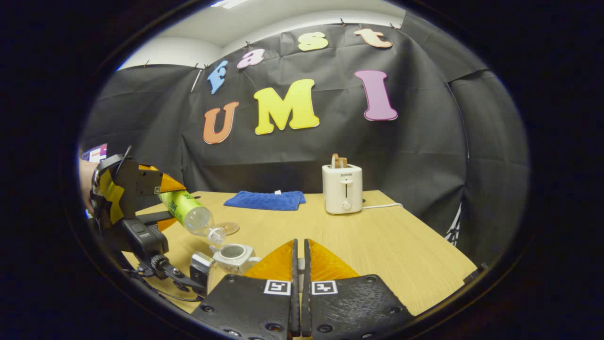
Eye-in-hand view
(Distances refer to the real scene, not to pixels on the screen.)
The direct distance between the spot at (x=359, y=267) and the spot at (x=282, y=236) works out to 21.8 centimetres.
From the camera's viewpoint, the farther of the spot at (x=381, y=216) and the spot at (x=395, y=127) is the spot at (x=395, y=127).
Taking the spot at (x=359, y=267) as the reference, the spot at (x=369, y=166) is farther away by 45.2 centimetres.
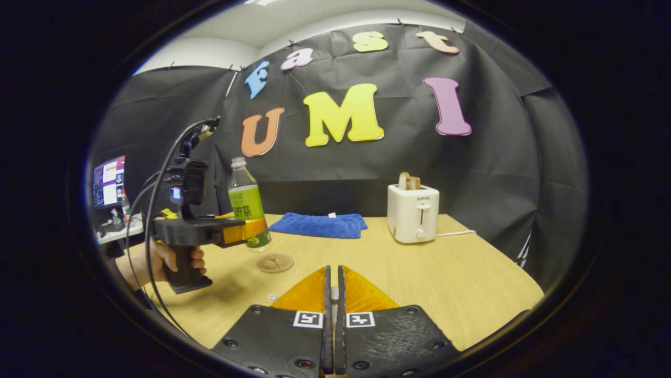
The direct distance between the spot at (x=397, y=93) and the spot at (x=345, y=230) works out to 67.7 centimetres.
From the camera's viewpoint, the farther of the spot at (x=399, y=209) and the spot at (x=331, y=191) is the spot at (x=331, y=191).
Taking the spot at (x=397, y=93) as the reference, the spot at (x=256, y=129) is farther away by 34.7 centimetres.
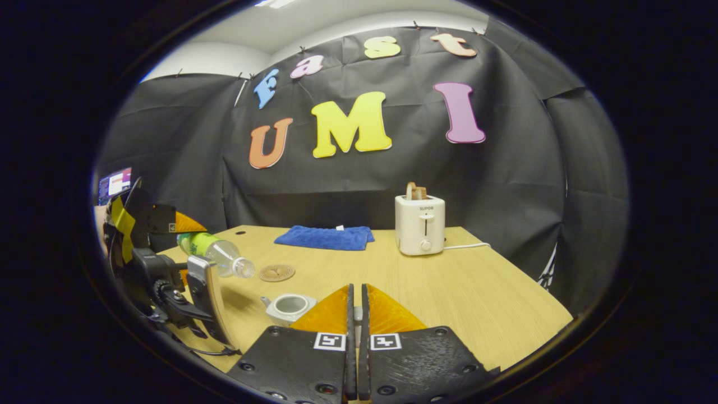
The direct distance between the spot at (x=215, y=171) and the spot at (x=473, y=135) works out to 154.3 centimetres.
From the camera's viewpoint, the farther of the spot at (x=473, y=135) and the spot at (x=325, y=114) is the spot at (x=325, y=114).
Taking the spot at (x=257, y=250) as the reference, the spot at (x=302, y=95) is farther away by 22.1 centimetres.
